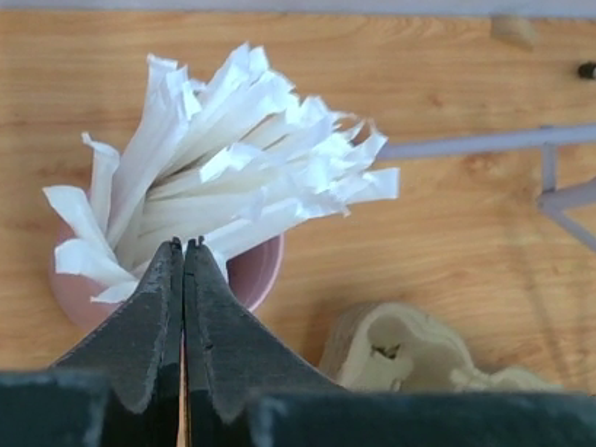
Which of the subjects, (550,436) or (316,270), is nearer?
(550,436)

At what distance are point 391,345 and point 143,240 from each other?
0.252 m

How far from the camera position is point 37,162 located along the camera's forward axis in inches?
17.11

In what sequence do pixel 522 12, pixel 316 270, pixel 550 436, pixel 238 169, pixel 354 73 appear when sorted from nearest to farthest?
1. pixel 550 436
2. pixel 238 169
3. pixel 316 270
4. pixel 354 73
5. pixel 522 12

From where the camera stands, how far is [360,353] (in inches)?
17.51

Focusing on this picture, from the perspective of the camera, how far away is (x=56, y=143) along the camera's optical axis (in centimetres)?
44.3

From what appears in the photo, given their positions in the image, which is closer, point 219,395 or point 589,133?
point 219,395

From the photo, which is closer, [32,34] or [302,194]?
[302,194]

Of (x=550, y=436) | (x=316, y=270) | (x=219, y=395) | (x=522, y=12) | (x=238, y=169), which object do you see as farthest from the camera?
(x=522, y=12)

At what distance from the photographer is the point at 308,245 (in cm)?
52.8

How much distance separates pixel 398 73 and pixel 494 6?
0.139m

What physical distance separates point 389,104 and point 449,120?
0.066 metres

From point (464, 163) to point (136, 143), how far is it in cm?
40.9

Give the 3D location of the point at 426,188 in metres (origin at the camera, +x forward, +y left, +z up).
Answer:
(0.594, -0.112, 0.033)

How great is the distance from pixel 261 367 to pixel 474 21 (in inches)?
25.56

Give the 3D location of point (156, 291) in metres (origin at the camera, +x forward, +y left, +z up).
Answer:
(0.106, 0.024, -0.012)

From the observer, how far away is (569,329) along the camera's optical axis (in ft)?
2.101

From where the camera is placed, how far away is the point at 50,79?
44.9 centimetres

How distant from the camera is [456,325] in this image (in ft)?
1.907

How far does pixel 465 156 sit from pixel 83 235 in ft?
1.495

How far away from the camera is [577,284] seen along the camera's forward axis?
0.656 m

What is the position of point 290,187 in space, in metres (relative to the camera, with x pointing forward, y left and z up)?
(0.259, 0.004, 0.015)

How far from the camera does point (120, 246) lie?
0.296m
